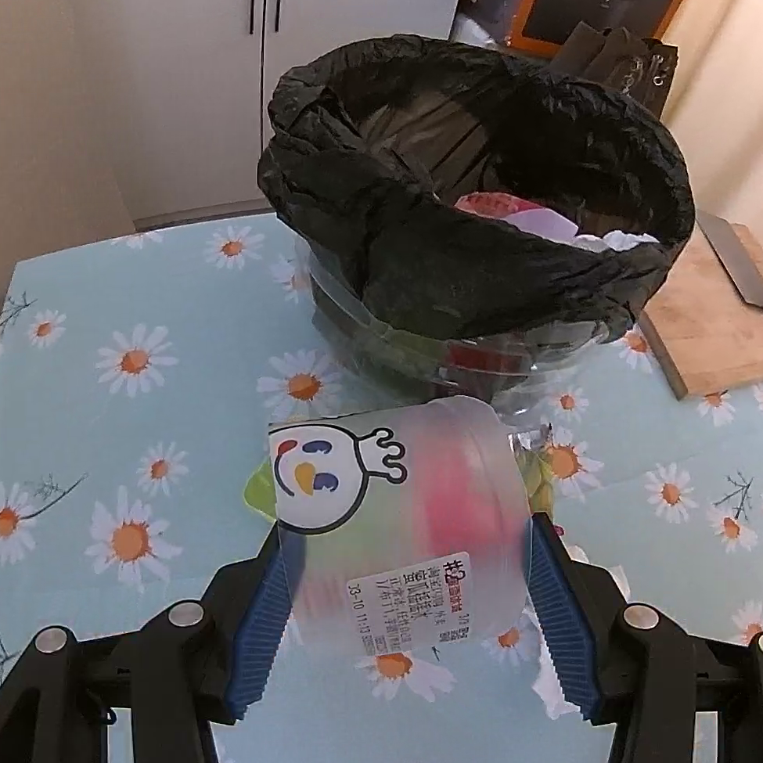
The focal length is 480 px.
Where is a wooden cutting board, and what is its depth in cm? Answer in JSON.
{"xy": [710, 343], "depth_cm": 42.5}
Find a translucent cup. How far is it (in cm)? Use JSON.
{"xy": [401, 509], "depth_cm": 11.0}
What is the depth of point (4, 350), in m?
0.30
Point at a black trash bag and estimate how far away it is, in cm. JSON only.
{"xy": [393, 127], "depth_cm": 33.6}
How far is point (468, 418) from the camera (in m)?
0.13
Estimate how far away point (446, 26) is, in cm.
101.9
